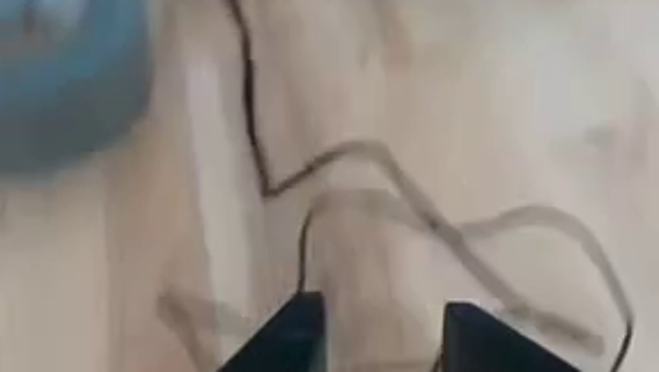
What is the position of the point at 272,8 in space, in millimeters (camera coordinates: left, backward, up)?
(34, -436, 104)

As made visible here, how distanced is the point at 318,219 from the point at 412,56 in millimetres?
129

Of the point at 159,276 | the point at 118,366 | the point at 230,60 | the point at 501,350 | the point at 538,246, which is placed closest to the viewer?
the point at 501,350

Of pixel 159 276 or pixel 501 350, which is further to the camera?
pixel 159 276

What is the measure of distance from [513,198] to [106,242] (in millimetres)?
193

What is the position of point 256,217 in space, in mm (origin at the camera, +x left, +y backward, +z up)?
(34, -341, -14)

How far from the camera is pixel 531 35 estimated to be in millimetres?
445

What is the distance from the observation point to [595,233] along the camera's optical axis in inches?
14.03

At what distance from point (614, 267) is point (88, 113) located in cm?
25.1

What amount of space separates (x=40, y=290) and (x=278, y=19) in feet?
0.68

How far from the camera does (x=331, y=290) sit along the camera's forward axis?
321 mm

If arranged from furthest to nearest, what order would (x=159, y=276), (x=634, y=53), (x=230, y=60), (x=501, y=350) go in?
1. (x=634, y=53)
2. (x=230, y=60)
3. (x=159, y=276)
4. (x=501, y=350)

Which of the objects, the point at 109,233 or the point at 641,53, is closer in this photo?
the point at 109,233

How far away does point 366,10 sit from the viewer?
444mm

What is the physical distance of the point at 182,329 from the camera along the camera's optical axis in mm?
302

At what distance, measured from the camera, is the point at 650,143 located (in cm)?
39.8

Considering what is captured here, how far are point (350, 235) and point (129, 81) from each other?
0.13 m

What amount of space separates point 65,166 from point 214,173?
0.07 meters

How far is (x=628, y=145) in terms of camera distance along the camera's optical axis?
0.40m

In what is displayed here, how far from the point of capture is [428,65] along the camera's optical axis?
0.42 metres

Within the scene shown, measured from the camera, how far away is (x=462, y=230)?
349mm

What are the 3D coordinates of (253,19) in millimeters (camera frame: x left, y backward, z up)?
(44, -429, 96)

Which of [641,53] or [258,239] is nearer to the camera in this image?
[258,239]
